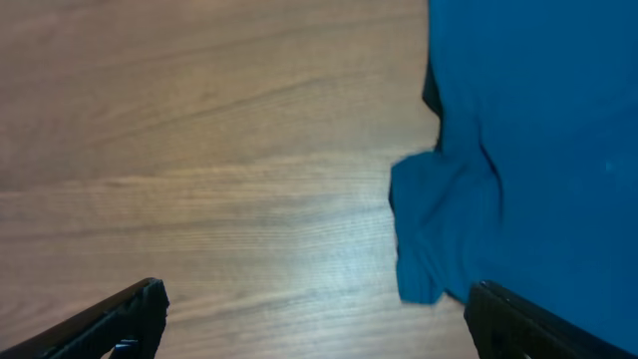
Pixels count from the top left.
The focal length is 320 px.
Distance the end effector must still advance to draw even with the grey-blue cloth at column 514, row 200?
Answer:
Around 21.2 cm forward.
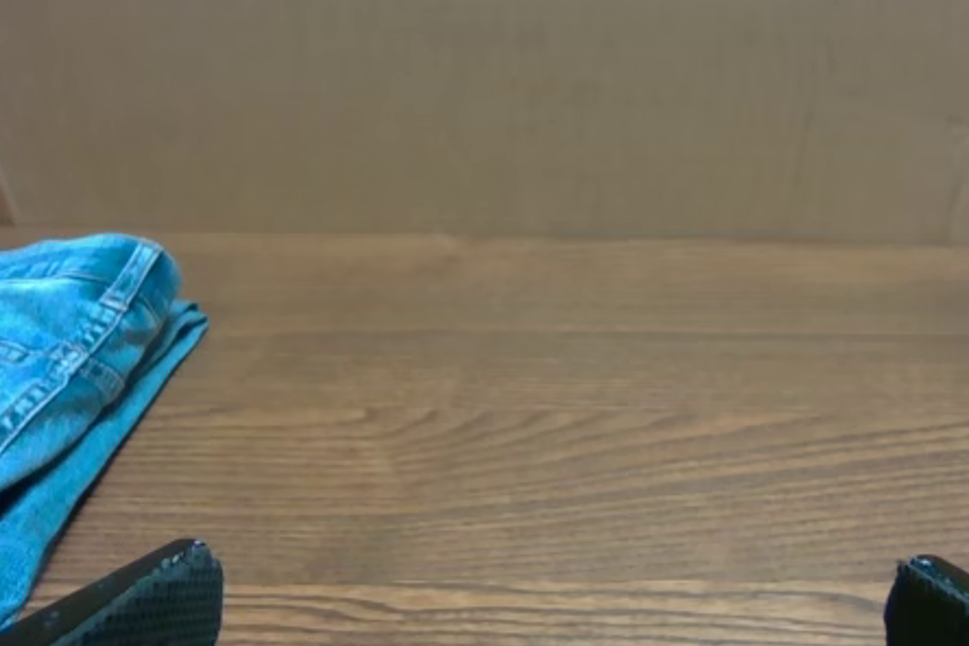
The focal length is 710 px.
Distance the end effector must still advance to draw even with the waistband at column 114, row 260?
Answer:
Around 29.1 cm forward.
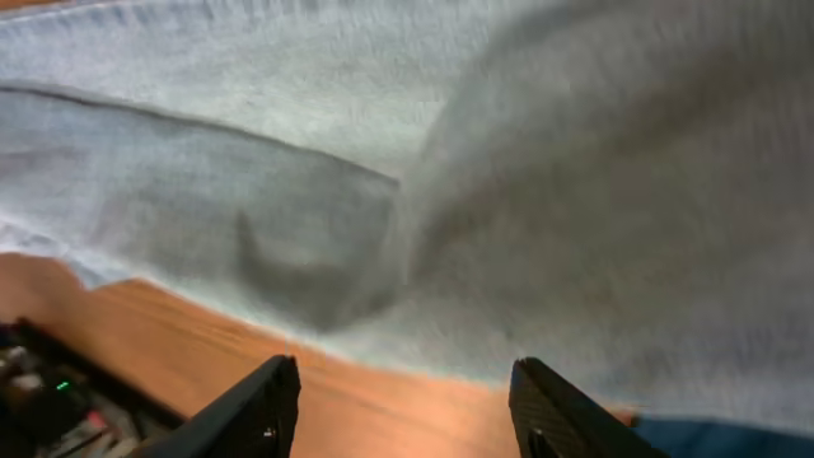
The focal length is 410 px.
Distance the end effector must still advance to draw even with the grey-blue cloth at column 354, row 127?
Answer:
Around 12.9 cm forward.
